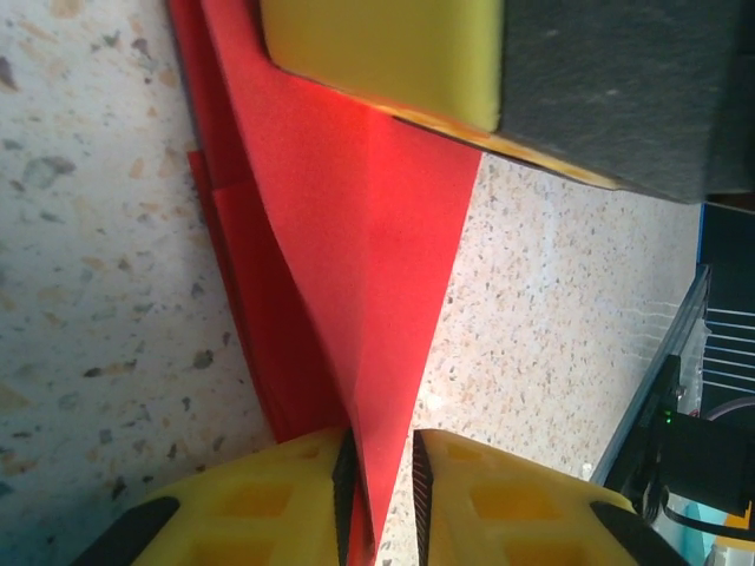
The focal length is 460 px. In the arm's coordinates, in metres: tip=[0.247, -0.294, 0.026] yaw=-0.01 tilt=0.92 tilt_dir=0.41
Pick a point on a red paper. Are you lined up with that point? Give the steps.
Red paper: at (336, 241)
Going straight down, the gripper lands at: (327, 426)
Error right in the image ≈ -0.002 m
Error up in the image ≈ 0.042 m
Image right, in the arm's axes = (cos(yaw), sin(yaw)) = (cos(-0.01), sin(-0.01)) = (1.000, -0.010)
Image up, in the arm's axes = (-sin(yaw), cos(yaw)) = (0.010, 1.000)
Move = error right × image right + error up × image up = -0.002 × (1.000, -0.010) + 0.042 × (0.010, 1.000) = (-0.002, 0.042) m
New position = tip + move = (0.247, -0.294) + (-0.002, 0.042) = (0.245, -0.252) m
Length of the move = √((-0.002)² + 0.042²) = 0.042 m
Lined up (within 0.02 m)? 0.042 ≥ 0.02, so no
